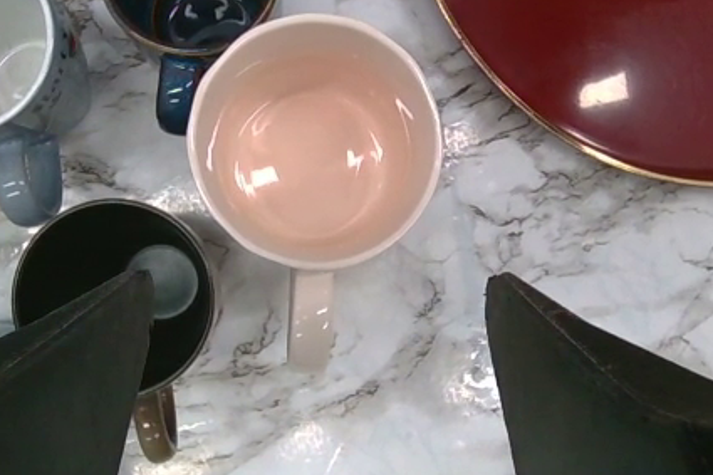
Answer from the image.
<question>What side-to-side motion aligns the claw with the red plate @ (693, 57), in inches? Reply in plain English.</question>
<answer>The left/right gap between the gripper fingers and the red plate @ (693, 57) measures 7.1 in to the right.</answer>
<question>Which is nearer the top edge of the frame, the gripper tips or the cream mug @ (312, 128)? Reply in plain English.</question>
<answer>The cream mug @ (312, 128) is nearer the top of the frame than the gripper tips.</answer>
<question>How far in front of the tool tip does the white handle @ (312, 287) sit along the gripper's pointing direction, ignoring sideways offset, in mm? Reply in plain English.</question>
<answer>Only counting the approach direction, the white handle @ (312, 287) is forward of the fingertip plane by 45 mm.</answer>
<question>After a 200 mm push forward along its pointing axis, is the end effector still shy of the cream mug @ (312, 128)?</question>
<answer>no</answer>
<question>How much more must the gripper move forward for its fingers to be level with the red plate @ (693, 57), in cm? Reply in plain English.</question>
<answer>Along the tool axis, the red plate @ (693, 57) sits beyond the tool tip by 18.5 cm.</answer>
